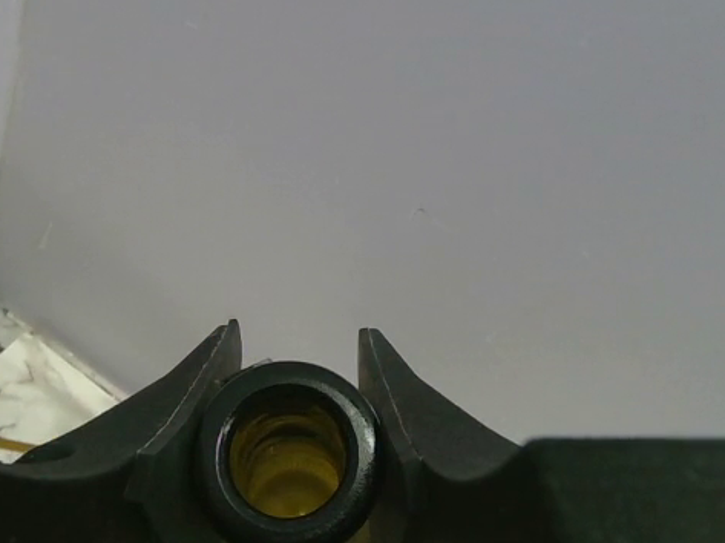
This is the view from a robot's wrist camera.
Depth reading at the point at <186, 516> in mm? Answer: Estimated at 89 mm.
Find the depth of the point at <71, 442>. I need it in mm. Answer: Around 78 mm.
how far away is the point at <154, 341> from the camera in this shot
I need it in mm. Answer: Close to 423 mm.
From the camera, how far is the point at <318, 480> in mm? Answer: Looks like 107 mm.
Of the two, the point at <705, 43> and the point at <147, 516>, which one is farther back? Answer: Probably the point at <705, 43>.
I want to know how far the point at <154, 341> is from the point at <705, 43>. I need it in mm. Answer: Close to 366 mm.
